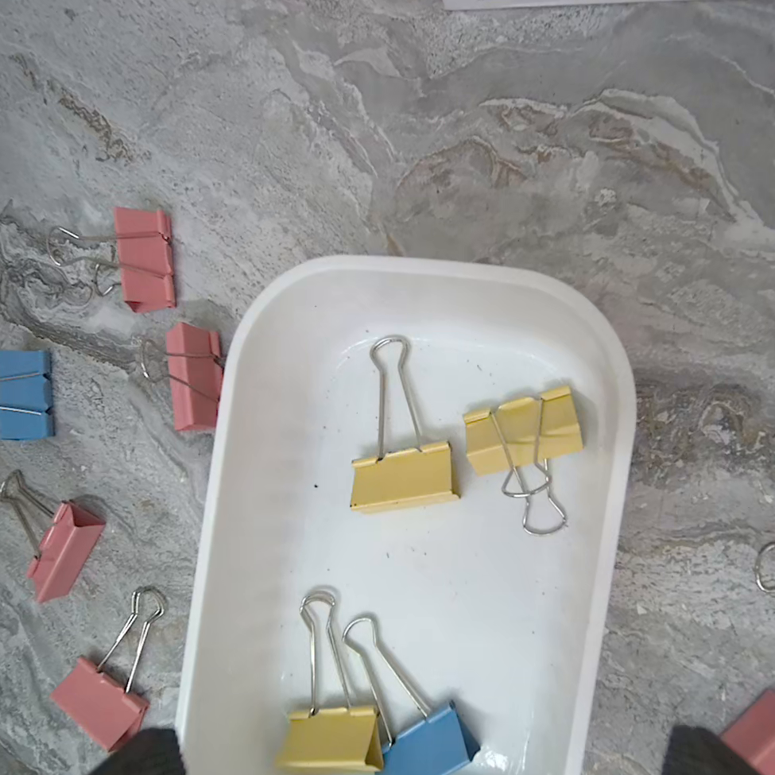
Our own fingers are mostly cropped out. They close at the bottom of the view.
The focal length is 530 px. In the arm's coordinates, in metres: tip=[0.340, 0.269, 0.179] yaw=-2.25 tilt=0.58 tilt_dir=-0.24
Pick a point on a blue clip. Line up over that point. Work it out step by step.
Blue clip: at (428, 751)
Spot straight below the gripper: (523, 586)
Offset right in the picture ≈ -0.043 m
Offset up in the picture ≈ -0.072 m
Picture right, in the arm's axes = (cos(yaw), sin(yaw)) = (cos(-2.25), sin(-2.25)) = (-0.628, -0.778)
Picture up, in the arm's axes = (-sin(yaw), cos(yaw)) = (0.778, -0.628)
Move = offset right * picture right + offset up * picture up = -0.043 * (-0.628, -0.778) + (-0.072) * (0.778, -0.628) = (-0.029, 0.079) m
New position = tip + move = (0.340, 0.269) + (-0.029, 0.079) = (0.311, 0.348) m
Distance to move = sqrt((-0.029)^2 + 0.079^2) = 0.084 m
Lined up already (within 0.02 m)? 0.084 >= 0.02, so no
